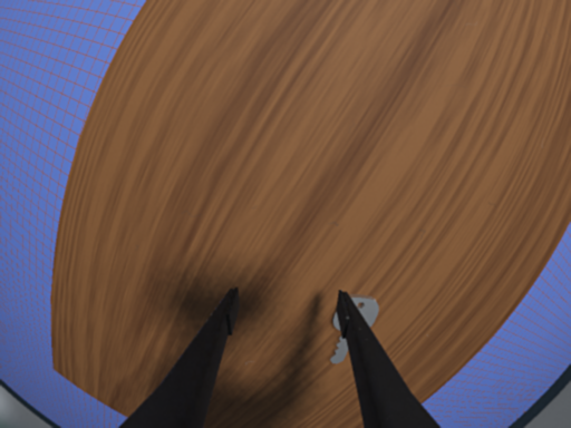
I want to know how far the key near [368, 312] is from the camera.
about 13.3 centimetres
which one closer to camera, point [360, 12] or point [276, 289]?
point [360, 12]
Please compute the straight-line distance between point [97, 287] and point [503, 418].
about 45.5 centimetres
